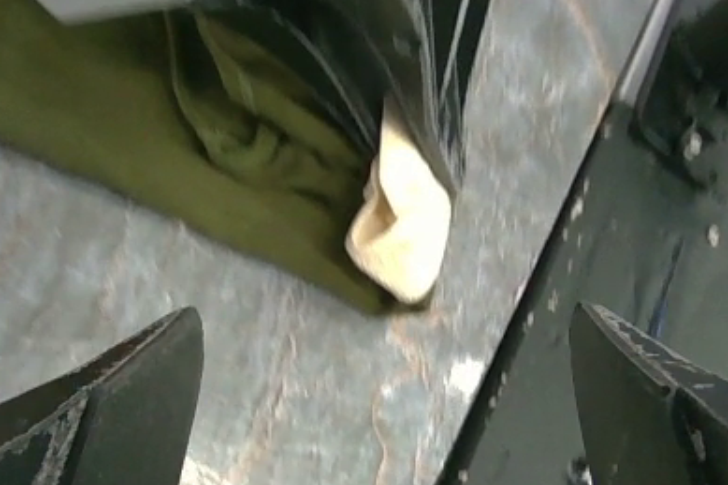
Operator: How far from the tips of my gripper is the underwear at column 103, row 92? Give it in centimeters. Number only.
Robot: 15.5
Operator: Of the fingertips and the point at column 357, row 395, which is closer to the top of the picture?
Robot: the fingertips
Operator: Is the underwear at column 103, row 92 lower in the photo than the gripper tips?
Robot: no
